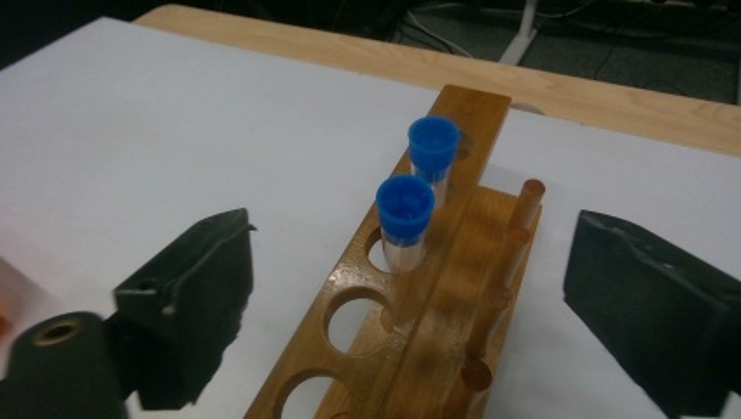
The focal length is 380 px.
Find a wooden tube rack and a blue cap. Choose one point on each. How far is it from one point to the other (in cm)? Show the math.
Wooden tube rack: pixel (425, 344), depth ≈ 18.6 cm
Blue cap: pixel (434, 130), depth ≈ 12.5 cm
Gap in the image plane ≈ 9.3 cm
Depth gap = 18.6 - 12.5 = 6.1 cm
Total distance = sqrt(gap in the image plane^2 + depth gap^2) = sqrt(9.3^2 + 6.1^2) = 11.1 cm
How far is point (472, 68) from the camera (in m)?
0.394
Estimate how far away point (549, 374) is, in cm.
18.6
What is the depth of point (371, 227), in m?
0.145
